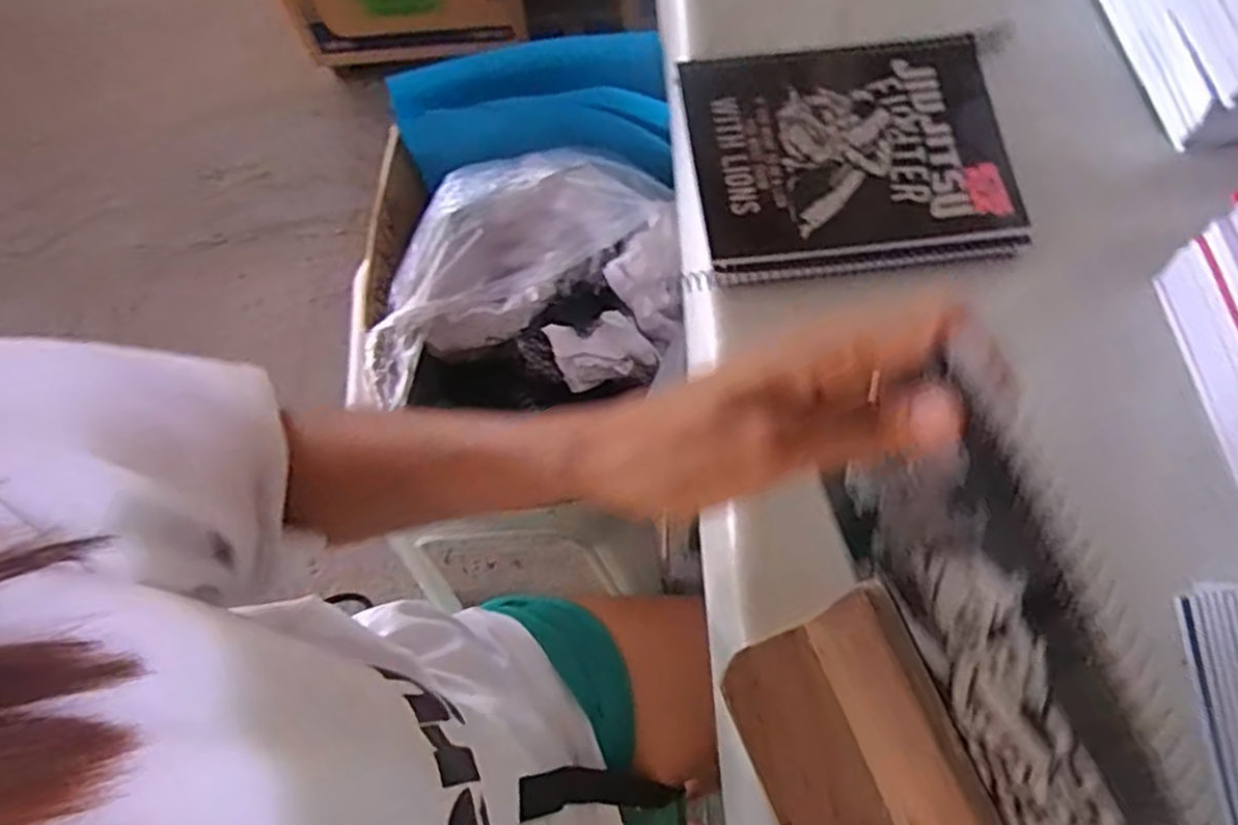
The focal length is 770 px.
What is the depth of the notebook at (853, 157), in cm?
48.9
